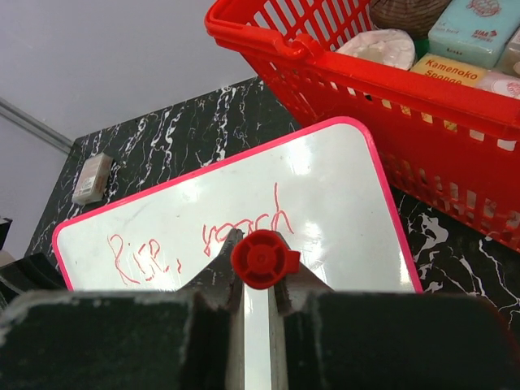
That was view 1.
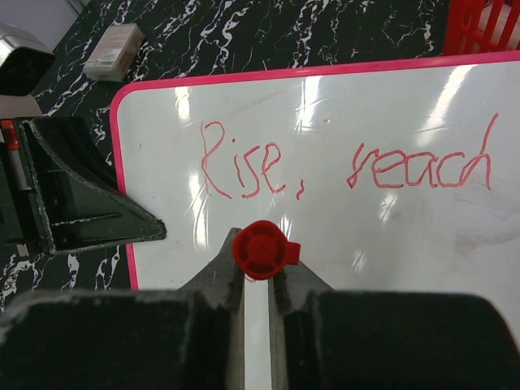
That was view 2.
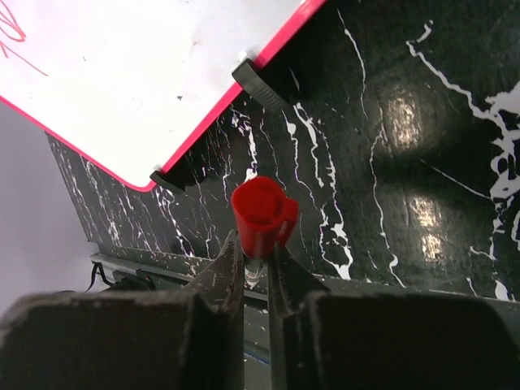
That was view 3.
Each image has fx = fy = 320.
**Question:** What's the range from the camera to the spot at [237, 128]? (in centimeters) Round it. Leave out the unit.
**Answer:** 23

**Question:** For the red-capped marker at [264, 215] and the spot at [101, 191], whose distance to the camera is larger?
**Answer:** spot at [101, 191]

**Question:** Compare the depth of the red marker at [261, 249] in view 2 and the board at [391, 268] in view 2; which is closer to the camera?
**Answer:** red marker

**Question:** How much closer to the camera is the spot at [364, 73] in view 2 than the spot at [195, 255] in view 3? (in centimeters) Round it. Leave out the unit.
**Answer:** 15

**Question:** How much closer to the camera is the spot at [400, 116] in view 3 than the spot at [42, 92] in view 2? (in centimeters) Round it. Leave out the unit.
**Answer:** 44

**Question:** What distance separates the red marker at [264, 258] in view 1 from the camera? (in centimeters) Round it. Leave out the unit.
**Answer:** 9

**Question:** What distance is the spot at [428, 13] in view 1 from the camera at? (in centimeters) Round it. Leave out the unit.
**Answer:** 34

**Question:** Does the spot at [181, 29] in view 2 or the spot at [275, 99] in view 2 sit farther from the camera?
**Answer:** spot at [181, 29] in view 2

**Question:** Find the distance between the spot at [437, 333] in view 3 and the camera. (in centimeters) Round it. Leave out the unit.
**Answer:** 3

